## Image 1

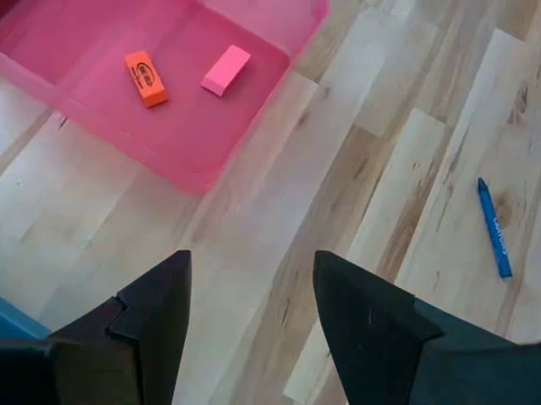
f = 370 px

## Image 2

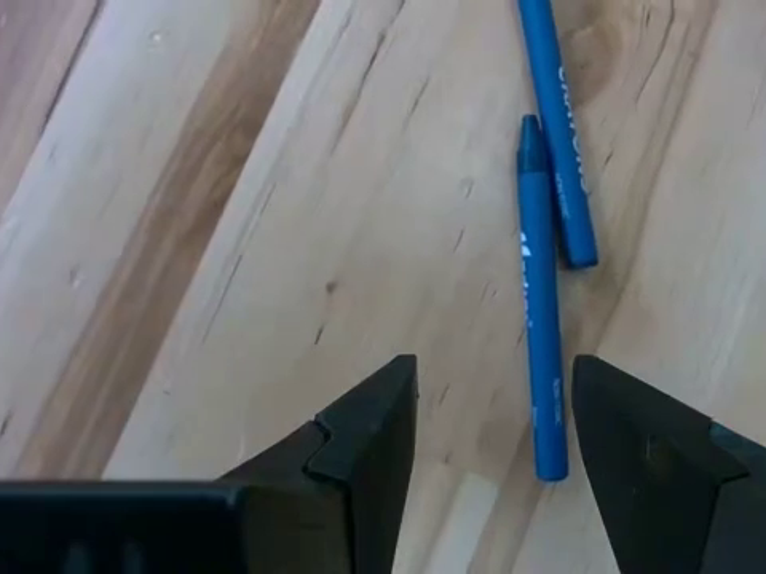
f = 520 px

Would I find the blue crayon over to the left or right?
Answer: Right
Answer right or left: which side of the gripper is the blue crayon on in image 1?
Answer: Right
